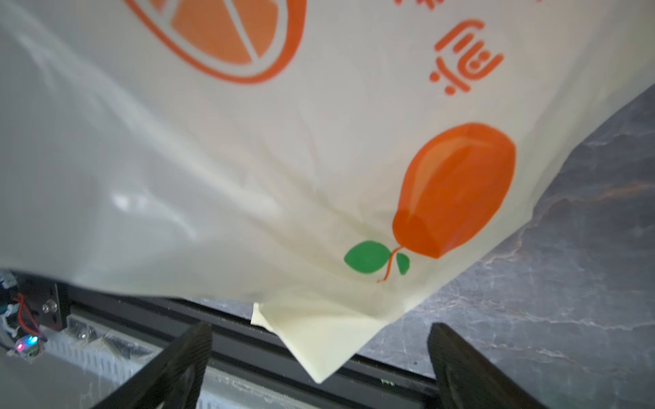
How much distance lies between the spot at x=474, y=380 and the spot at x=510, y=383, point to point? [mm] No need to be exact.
9 mm
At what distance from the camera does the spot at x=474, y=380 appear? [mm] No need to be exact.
70 mm
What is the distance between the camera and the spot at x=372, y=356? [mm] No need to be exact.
196 mm
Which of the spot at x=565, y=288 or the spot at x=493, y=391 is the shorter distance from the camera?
the spot at x=493, y=391
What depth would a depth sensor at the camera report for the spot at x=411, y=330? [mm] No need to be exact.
183 mm
